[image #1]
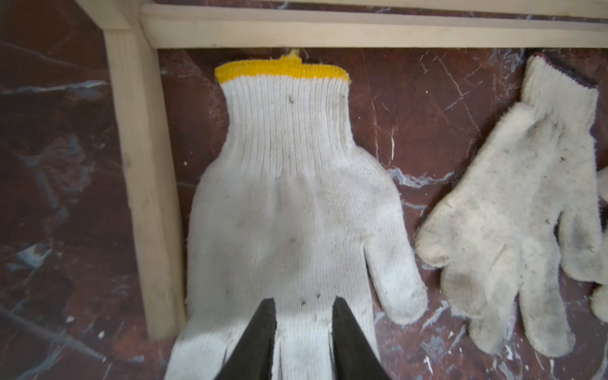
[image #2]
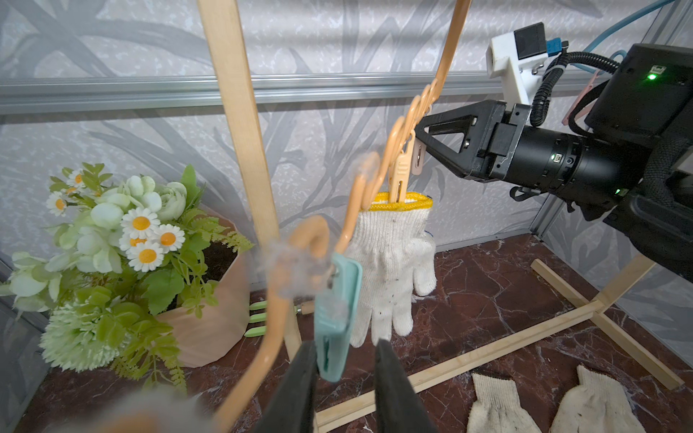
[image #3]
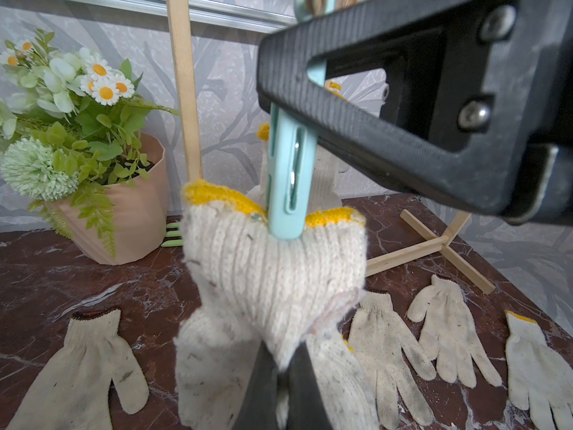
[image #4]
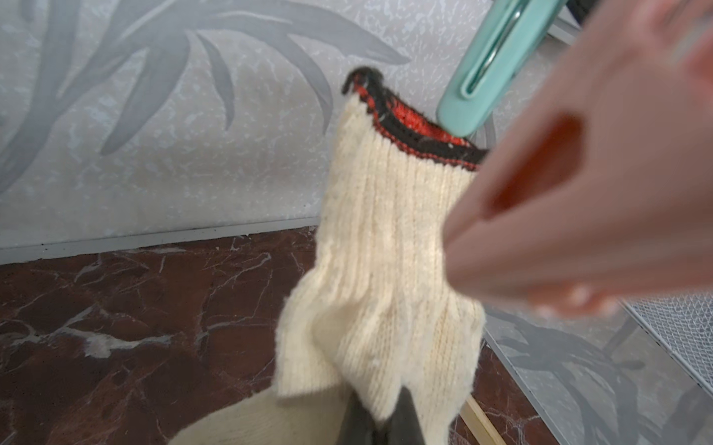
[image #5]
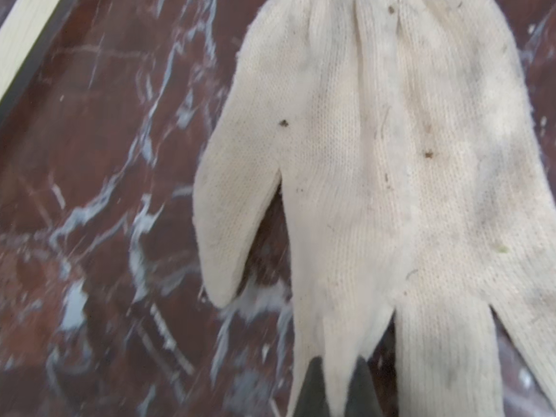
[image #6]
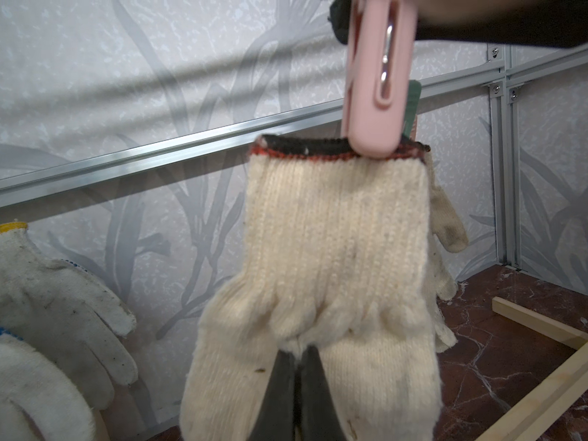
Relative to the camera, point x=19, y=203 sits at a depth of 329 mm.
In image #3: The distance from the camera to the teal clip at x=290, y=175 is 84 mm.
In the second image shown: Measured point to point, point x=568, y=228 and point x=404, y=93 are 649 mm apart.
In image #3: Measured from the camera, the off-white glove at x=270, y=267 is 84 mm away.
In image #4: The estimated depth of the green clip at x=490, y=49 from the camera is 84 mm.
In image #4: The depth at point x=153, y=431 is 289 mm.
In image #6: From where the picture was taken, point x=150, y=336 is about 412 mm away.
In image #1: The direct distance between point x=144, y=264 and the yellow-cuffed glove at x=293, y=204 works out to 72 mm.
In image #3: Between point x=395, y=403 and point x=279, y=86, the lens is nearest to point x=279, y=86.
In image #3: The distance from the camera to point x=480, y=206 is 68 mm.
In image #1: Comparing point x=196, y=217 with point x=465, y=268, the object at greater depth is point x=465, y=268.
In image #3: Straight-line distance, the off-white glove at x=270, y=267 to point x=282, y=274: 5 mm.
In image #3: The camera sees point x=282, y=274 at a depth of 83 mm.
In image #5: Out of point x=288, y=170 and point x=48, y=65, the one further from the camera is point x=48, y=65.
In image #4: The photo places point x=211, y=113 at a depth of 372 mm.
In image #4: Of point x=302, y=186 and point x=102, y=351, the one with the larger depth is point x=302, y=186.
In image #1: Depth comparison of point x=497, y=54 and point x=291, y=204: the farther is point x=497, y=54.
